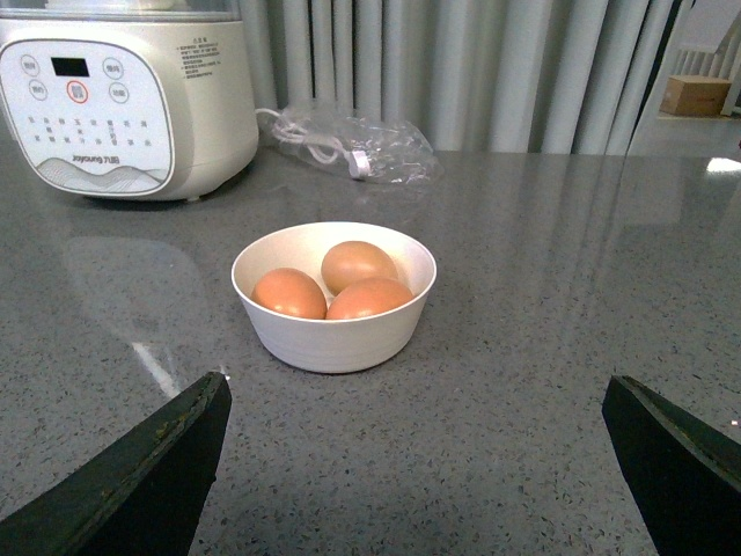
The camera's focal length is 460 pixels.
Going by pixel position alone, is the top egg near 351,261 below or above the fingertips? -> above
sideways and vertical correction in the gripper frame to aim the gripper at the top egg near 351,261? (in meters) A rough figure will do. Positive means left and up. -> [0.02, -0.06]
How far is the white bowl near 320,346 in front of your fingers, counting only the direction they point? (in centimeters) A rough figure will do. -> 11
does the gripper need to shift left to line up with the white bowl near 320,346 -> yes
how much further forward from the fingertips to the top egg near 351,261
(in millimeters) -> 179
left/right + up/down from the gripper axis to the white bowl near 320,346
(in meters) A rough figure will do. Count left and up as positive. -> [0.03, -0.07]
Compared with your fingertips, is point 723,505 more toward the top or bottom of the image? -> bottom
